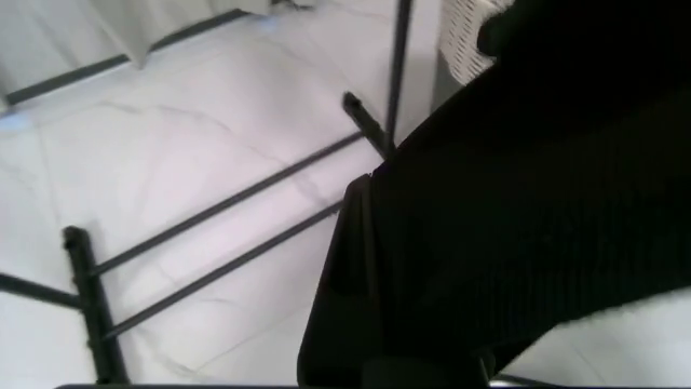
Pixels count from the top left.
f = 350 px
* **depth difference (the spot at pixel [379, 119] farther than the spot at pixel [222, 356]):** 26.2 cm
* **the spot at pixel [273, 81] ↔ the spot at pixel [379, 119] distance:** 32.2 cm
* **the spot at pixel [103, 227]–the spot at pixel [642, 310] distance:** 113.5 cm
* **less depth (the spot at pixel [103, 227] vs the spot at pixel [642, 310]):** the spot at pixel [642, 310]
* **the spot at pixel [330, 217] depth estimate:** 78.0 cm
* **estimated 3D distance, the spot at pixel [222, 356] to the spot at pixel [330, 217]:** 34.5 cm
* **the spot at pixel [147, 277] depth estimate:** 72.8 cm
